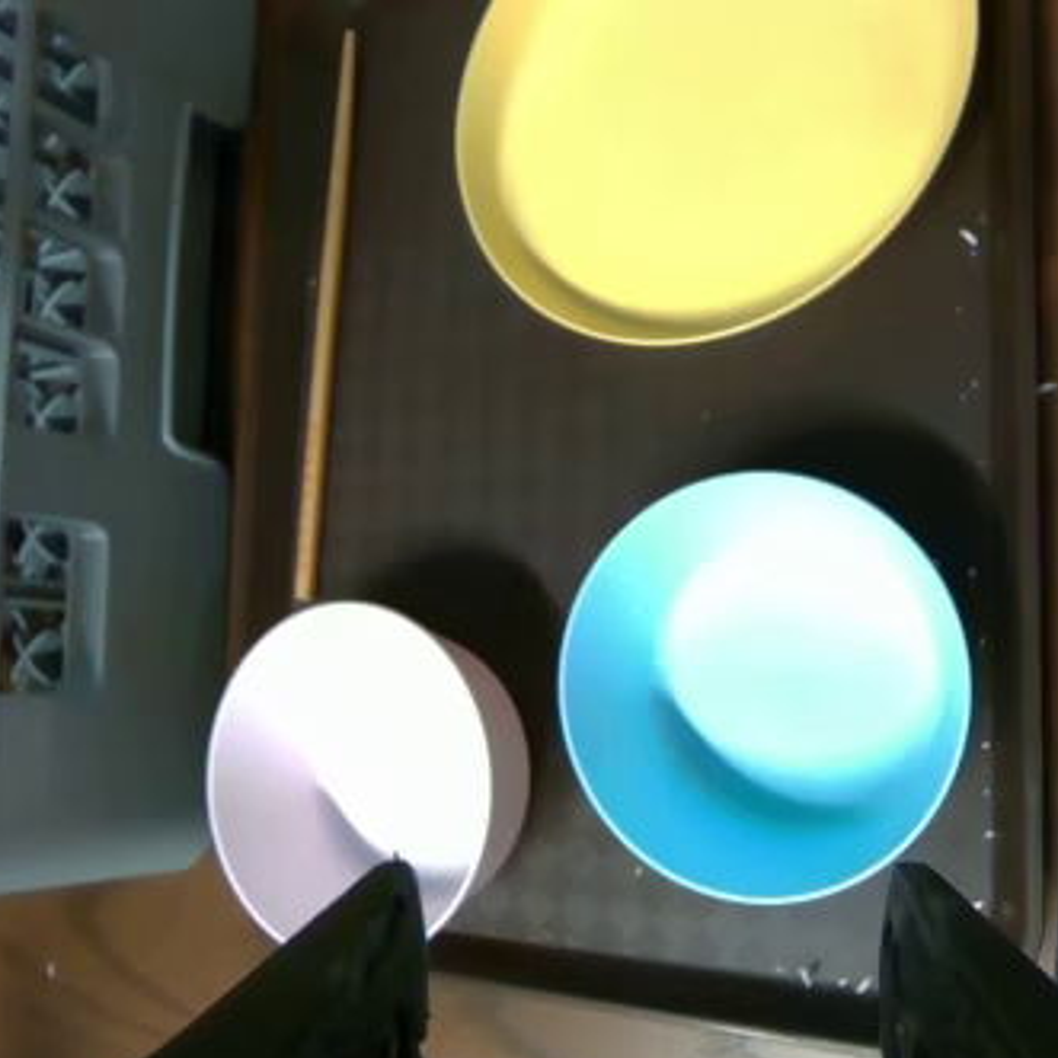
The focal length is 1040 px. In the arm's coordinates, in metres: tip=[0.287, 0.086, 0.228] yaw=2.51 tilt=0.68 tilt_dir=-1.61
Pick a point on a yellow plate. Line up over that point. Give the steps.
Yellow plate: pixel (701, 139)
Going straight down, the gripper lands at: (973, 777)
Gap right in the picture ~ -0.083 m
Gap up in the picture ~ 0.217 m
Picture right, in the arm's axes = (cos(yaw), sin(yaw)) = (cos(2.51), sin(2.51)) = (-0.807, 0.590)
Picture up, in the arm's axes = (-sin(yaw), cos(yaw)) = (-0.590, -0.807)
Move = gap right * picture right + gap up * picture up = -0.083 * (-0.807, 0.590) + 0.217 * (-0.590, -0.807) = (-0.061, -0.224) m
New position = tip + move = (0.287, 0.086) + (-0.061, -0.224) = (0.226, -0.138) m
Distance to move = sqrt((-0.061)**2 + (-0.224)**2) = 0.232 m
Lined up to begin with (within 0.02 m)? 0.232 >= 0.02, so no
